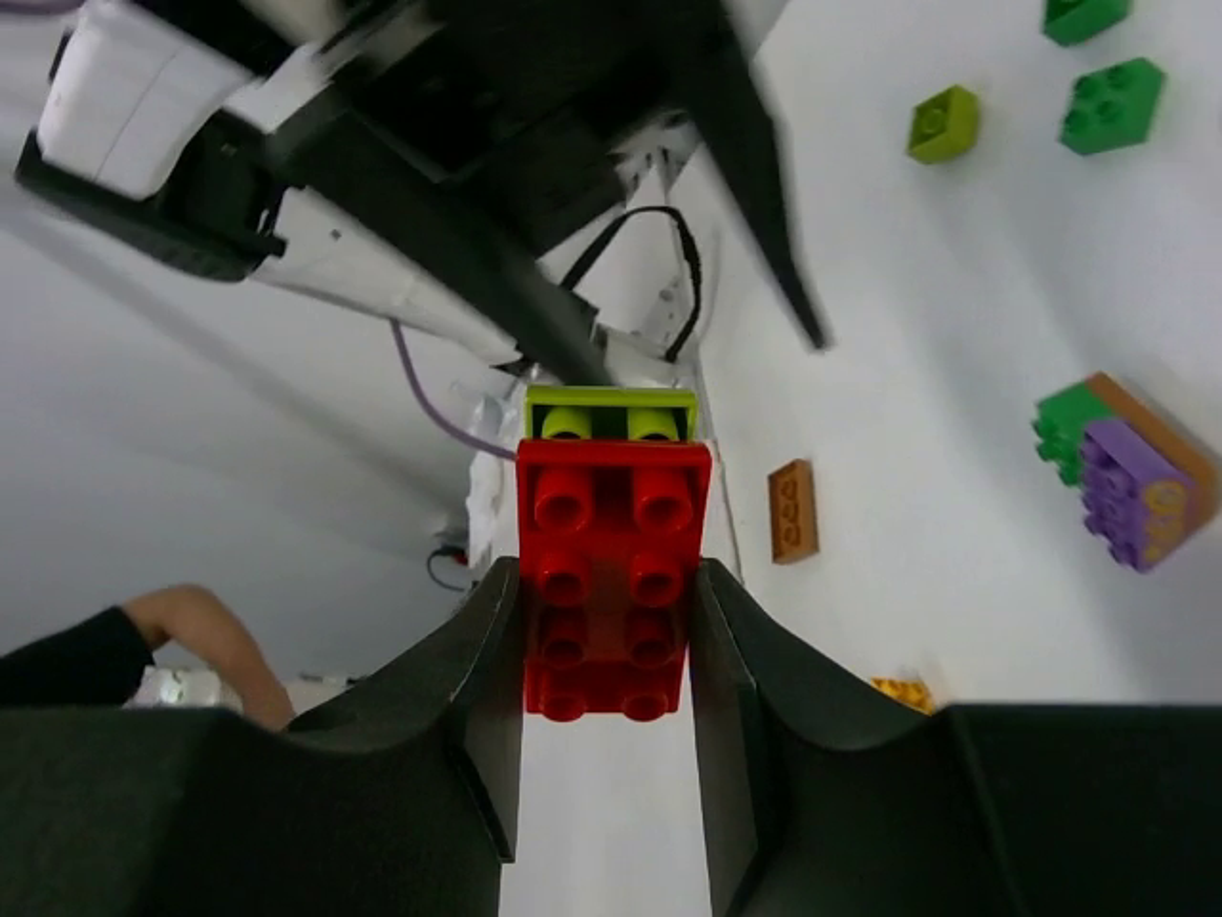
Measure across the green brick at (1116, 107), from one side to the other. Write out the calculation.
Actual size ≈ 3.7 cm
Edge pixels: (1071, 95), (1154, 117)
Apparent size = sqrt((1154 - 1071)^2 + (117 - 95)^2) = 86 px
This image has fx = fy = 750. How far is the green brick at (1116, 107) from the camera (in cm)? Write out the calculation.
Distance from the camera = focal length * actual size / apparent size = 750 * 3.7 / 86 = 32.3 cm
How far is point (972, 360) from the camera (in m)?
0.395
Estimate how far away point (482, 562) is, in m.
1.096
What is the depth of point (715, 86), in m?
0.173
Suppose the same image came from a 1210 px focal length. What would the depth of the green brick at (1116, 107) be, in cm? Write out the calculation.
Distance from the camera = focal length * actual size / apparent size = 1210 * 3.7 / 86 = 52.1 cm
